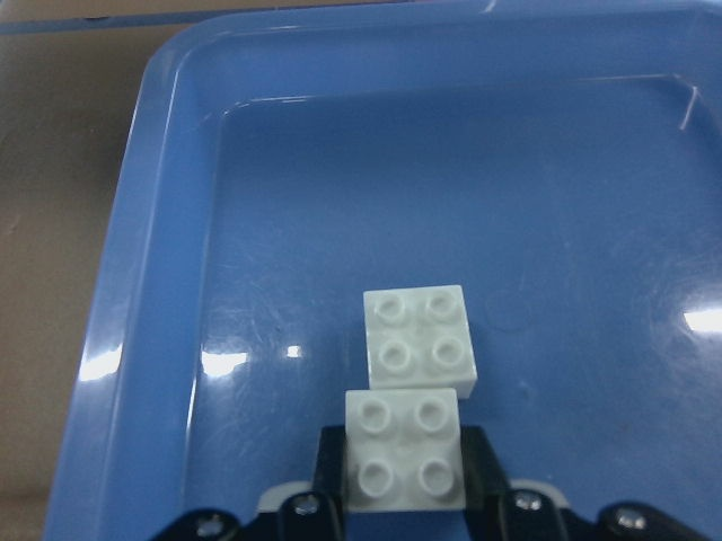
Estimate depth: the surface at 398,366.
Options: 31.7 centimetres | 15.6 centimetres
15.6 centimetres
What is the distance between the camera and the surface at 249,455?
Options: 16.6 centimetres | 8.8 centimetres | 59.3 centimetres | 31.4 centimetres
16.6 centimetres
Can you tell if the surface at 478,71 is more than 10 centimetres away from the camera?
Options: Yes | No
Yes
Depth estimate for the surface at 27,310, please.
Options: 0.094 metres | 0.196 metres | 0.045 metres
0.196 metres
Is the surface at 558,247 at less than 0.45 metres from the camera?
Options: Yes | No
Yes
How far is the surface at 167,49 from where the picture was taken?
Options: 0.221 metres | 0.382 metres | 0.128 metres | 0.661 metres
0.221 metres
